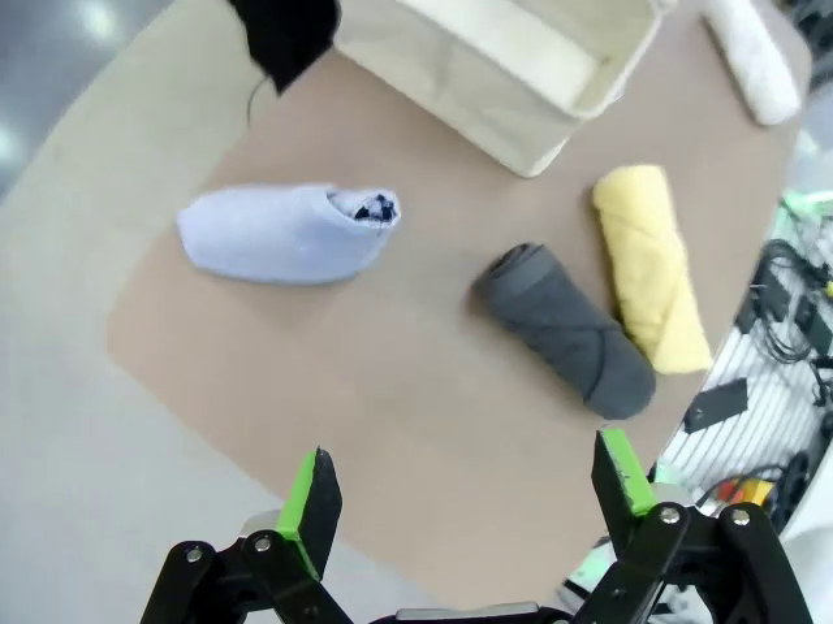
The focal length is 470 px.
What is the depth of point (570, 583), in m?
0.630
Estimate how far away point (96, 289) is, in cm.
122.1
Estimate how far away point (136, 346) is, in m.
0.425
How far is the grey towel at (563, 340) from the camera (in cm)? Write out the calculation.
Physical size ~ 6.7 cm
Opposite edges: (545, 359), (596, 308)
Apparent size = sqrt((596 - 545)**2 + (359 - 308)**2) = 72 px
Distance = focal length * physical size / apparent size = 470 * 6.7 / 72 = 43.7 cm
